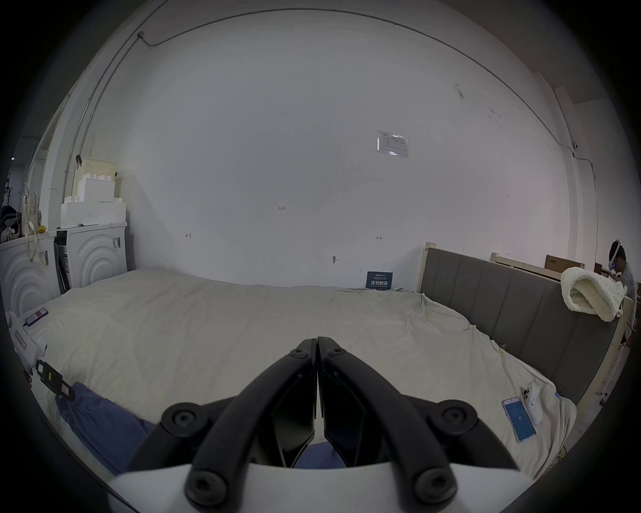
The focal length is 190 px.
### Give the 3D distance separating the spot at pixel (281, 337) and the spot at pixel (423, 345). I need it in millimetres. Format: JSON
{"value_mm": 483}

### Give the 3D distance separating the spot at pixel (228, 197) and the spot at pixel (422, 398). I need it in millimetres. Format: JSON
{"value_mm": 1303}

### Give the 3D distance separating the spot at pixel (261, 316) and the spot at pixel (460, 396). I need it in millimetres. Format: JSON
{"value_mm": 719}

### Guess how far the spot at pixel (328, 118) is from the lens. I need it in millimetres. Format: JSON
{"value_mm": 1006}

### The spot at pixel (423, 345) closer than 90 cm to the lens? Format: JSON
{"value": true}

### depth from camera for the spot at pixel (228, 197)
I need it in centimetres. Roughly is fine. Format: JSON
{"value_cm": 106}

